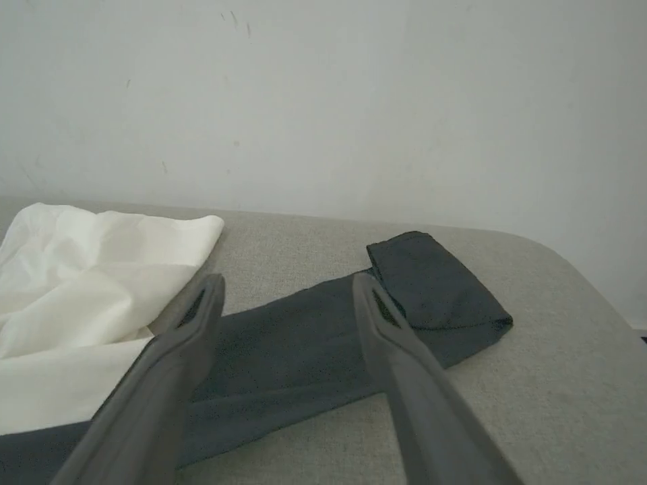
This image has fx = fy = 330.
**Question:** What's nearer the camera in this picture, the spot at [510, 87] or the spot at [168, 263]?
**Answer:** the spot at [168, 263]

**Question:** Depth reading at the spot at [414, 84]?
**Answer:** 18 inches

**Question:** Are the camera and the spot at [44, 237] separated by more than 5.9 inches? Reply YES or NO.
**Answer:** YES

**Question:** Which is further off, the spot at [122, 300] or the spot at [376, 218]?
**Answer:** the spot at [376, 218]

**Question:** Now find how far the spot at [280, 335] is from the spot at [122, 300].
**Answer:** 5 inches

